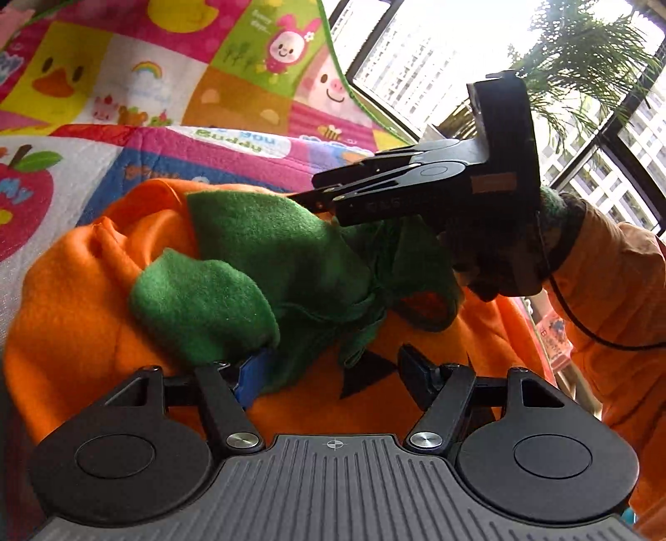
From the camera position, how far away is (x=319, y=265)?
0.517 feet

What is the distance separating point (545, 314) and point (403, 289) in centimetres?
181.5

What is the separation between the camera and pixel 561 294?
0.22 m

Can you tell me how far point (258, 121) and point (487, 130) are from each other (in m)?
0.47

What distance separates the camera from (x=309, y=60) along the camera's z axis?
509mm

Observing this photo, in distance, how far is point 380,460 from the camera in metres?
0.06

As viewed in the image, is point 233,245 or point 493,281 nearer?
point 233,245

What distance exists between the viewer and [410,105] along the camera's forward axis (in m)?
2.29

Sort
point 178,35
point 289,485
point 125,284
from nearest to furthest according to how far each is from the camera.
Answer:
1. point 289,485
2. point 125,284
3. point 178,35

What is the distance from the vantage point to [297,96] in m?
0.55

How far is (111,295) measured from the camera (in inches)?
3.88

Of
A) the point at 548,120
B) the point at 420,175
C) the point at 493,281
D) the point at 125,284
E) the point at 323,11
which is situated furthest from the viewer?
the point at 548,120

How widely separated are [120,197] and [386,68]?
281.3cm

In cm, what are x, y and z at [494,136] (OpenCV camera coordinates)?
(9.3, -7.9, 14.9)

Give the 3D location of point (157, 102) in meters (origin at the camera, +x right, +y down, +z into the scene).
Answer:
(-0.287, -0.281, 0.391)

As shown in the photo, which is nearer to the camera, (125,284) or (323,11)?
(125,284)

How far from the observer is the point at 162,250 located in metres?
0.12

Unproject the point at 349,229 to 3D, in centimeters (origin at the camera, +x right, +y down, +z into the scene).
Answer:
(1.0, -2.8, 19.4)

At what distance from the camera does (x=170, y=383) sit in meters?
0.09

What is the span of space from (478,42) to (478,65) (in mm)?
206

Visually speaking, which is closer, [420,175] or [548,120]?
[420,175]

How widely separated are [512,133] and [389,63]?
278.5 centimetres

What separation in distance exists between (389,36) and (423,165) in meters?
2.85
